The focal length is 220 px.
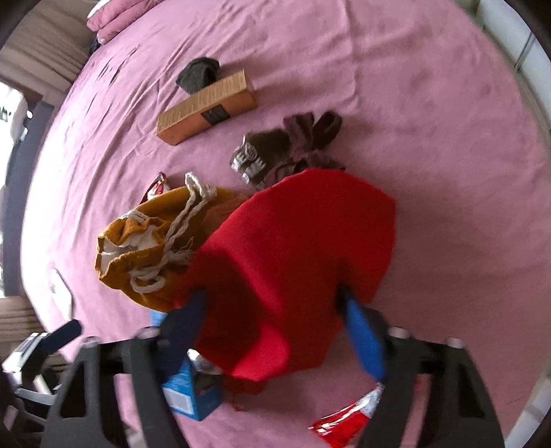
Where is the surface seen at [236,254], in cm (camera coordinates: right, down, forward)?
(-1.7, 1.3, 9.2)

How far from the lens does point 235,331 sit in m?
0.104

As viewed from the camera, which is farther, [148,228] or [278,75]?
[278,75]

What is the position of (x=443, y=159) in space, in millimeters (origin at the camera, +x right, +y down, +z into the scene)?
(162, -64, 158)

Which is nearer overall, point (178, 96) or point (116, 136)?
point (178, 96)

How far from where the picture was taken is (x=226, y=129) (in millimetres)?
228

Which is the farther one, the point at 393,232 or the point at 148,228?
the point at 393,232

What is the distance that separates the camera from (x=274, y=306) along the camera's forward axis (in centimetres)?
9.0

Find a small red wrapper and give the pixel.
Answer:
[348, 421]

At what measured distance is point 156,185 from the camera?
219 millimetres

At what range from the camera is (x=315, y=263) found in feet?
0.320

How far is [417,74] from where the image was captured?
174mm

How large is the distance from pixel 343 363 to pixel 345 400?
4.4cm

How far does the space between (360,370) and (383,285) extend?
79mm

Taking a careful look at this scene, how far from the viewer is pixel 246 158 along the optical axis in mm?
194

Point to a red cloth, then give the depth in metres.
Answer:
[302,243], 0.096 metres

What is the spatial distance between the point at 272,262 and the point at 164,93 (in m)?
0.356

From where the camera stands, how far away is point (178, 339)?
0.070m

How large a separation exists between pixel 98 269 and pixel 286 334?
113 mm
